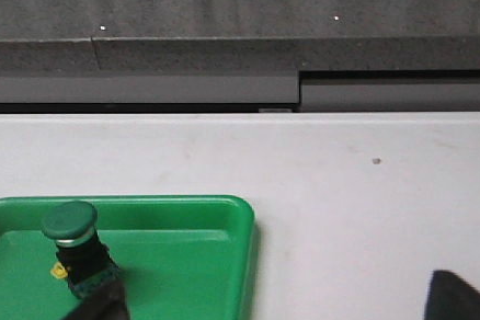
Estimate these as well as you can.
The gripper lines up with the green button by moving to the left.
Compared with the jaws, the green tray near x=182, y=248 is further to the left in the image.
